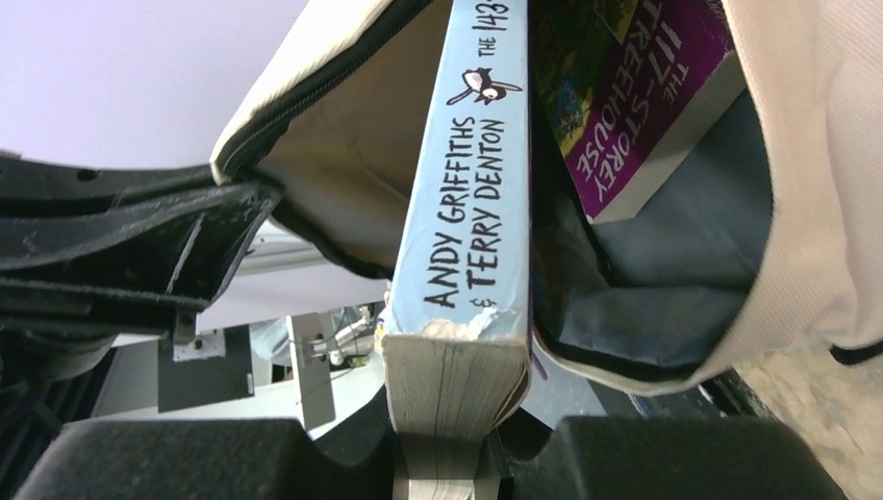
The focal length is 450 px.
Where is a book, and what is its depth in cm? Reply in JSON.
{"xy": [455, 339], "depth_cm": 5.7}
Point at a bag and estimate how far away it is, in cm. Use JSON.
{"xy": [731, 276], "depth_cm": 22.2}
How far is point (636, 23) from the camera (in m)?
0.222
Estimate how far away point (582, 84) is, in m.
0.278
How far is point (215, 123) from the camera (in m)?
0.652
